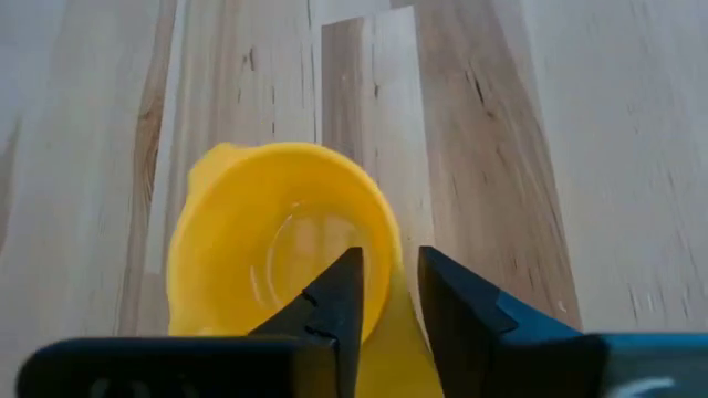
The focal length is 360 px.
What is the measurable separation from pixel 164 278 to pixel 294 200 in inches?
3.05

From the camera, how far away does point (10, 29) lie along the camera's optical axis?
0.788 feet

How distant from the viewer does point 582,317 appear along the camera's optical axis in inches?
4.54

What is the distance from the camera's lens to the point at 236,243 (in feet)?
0.41

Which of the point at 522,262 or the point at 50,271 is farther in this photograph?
the point at 50,271

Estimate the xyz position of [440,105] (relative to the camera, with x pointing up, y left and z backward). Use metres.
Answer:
(0.038, -0.032, -0.146)

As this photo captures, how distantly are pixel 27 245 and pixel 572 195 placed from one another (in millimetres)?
259

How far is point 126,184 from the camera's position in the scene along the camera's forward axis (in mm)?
180

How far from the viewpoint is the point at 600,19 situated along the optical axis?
5.45 inches

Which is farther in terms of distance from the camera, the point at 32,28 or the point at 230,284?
the point at 32,28

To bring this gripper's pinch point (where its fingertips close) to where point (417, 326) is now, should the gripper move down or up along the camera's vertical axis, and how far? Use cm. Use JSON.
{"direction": "down", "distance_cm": 2.3}

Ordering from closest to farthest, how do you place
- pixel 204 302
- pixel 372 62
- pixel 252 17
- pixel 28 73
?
pixel 204 302, pixel 372 62, pixel 252 17, pixel 28 73

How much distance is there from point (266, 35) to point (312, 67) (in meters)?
0.04

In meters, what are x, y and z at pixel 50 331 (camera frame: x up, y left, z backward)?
(-0.063, 0.148, -0.169)

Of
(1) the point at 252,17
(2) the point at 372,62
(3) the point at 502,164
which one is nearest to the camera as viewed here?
(3) the point at 502,164

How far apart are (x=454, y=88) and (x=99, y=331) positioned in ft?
0.62

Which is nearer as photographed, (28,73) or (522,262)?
(522,262)

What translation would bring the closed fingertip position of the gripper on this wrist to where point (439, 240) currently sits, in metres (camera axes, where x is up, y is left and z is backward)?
(0.003, -0.018, -0.024)

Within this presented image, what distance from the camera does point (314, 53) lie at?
0.17m

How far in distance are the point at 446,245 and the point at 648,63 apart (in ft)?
0.33

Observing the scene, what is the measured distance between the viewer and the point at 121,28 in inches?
8.34

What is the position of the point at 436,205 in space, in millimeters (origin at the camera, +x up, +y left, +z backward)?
(-2, -29, -137)

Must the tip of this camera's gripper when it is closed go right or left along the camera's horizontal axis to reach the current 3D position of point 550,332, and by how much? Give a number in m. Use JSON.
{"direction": "right", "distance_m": 0.020}

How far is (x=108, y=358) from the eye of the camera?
35 millimetres

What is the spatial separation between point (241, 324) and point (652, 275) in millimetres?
135

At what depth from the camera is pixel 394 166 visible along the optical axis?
0.476ft

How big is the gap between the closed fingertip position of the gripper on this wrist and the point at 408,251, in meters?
0.03
